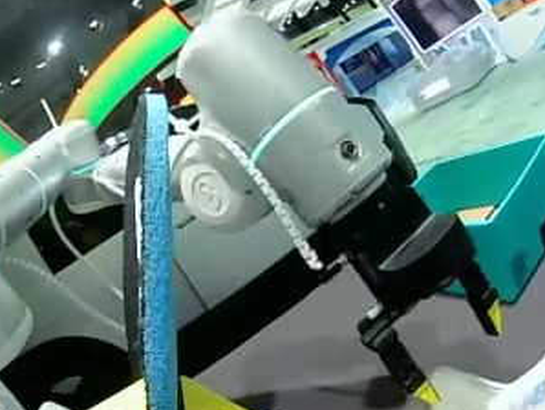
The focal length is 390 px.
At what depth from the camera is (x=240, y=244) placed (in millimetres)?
2733

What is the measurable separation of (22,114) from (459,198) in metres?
6.954

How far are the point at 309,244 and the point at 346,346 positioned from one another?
1.532 feet

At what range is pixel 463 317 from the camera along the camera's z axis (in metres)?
0.567

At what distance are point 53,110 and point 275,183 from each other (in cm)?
695.8

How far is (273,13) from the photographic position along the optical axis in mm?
7259

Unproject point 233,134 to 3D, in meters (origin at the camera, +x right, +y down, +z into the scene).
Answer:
(-0.029, -0.055, 0.298)

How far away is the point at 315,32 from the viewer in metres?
7.481

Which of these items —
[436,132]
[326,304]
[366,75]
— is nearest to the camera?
[326,304]

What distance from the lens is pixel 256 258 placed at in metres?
2.777

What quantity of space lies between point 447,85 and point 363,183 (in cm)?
659.7

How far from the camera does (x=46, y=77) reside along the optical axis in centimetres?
580.1

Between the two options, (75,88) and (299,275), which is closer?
(299,275)

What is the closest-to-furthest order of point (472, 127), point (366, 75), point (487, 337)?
point (487, 337), point (472, 127), point (366, 75)

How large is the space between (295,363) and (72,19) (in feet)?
22.003

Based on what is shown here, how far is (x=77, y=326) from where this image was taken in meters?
2.274

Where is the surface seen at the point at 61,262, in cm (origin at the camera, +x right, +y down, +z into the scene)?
(-142.1, 38.3, 233.2)

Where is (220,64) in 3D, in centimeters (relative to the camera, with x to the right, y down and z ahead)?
(-3.6, -11.0, 29.1)

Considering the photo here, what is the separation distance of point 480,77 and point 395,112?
1.697 meters

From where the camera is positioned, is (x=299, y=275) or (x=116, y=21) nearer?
(x=299, y=275)

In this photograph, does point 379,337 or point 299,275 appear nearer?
point 379,337

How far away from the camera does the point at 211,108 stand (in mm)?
298

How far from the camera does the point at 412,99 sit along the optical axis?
6.313 m
